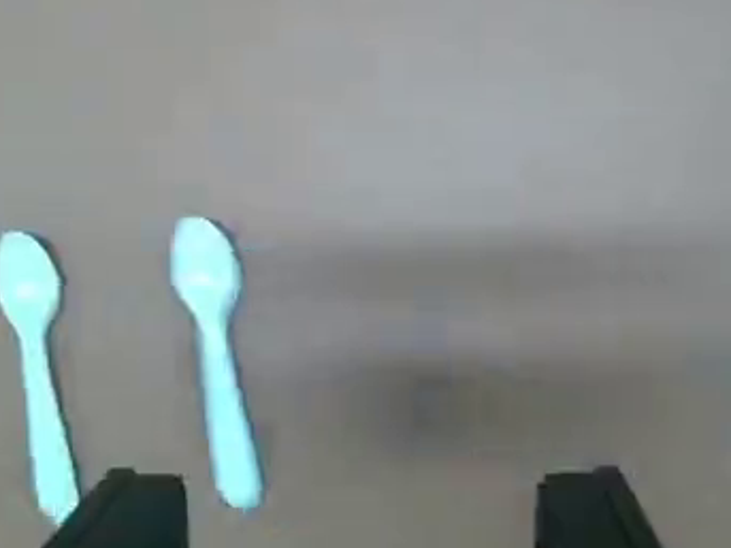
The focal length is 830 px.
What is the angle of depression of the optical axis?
81 deg

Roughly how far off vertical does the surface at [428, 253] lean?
90 deg

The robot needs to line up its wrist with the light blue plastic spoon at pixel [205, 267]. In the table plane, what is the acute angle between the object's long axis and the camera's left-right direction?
84 deg

